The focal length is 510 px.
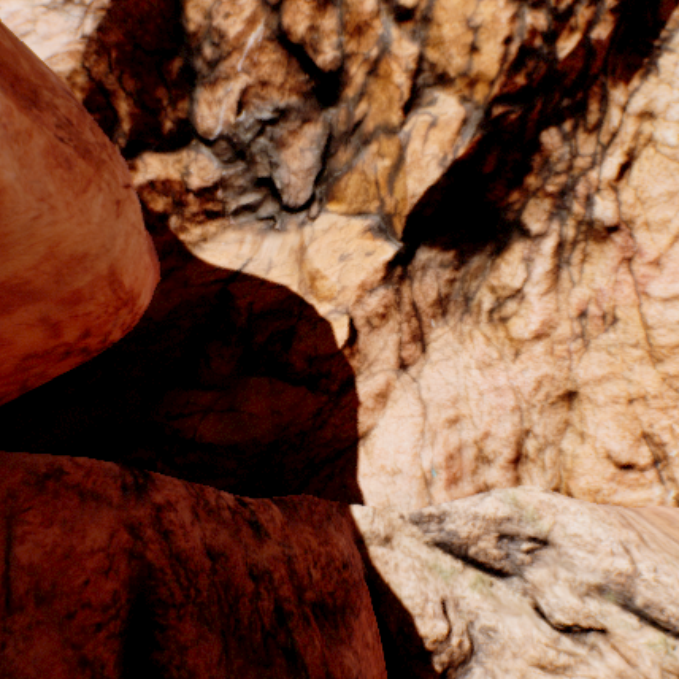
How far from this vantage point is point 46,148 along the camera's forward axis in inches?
185

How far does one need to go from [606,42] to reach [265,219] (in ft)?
31.5

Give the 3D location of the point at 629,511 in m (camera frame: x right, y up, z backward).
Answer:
(5.71, -3.45, -10.20)

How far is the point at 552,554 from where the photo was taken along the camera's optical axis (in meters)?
9.41

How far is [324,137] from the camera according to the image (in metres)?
14.7

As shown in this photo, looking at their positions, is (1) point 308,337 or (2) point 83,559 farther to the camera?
(1) point 308,337

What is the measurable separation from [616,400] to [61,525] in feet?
40.9

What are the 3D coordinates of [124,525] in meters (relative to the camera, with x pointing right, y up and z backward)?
(-2.75, -2.39, -6.20)

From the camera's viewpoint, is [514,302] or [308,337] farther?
[514,302]

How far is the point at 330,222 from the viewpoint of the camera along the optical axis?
14.5m

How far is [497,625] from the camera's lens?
9269mm

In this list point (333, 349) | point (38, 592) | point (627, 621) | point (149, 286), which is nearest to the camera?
point (38, 592)

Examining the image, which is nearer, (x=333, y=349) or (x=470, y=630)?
(x=470, y=630)

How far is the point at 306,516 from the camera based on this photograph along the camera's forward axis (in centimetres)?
787

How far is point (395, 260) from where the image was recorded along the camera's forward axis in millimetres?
13510

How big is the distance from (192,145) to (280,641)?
44.9 feet

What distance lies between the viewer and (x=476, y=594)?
9.56 m

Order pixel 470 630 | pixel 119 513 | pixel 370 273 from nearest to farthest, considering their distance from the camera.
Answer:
1. pixel 119 513
2. pixel 470 630
3. pixel 370 273

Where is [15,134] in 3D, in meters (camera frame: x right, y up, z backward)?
(-2.74, 1.72, -4.25)

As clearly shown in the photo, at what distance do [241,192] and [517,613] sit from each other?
13.2 meters

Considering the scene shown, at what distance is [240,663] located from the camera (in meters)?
5.77

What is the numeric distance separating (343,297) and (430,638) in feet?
24.8

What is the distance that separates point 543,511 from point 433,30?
11.0 m
